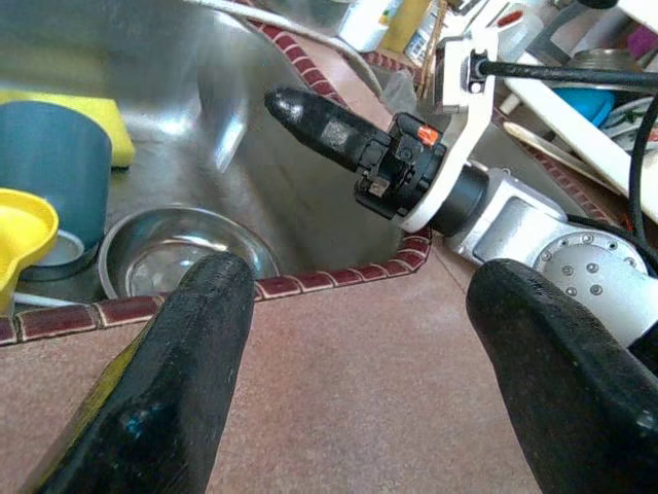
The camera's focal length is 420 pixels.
The distance from the camera to the spot at pixel (211,14) comes out to 14.7 inches.
In the real scene, the spot at pixel (393,445) and the spot at pixel (211,14) are separated by 15.1 inches, point to point.
As for the spot at pixel (172,33) and the spot at pixel (512,328), the farther away is the spot at pixel (172,33).
The spot at pixel (269,449) lies at roughly 4.9 inches from the camera.
The z-distance from the camera to the spot at pixel (393,445) is 5.8 inches.
In this photo, of the spot at pixel (223,269) and the spot at pixel (276,381), the more distant one is the spot at pixel (276,381).
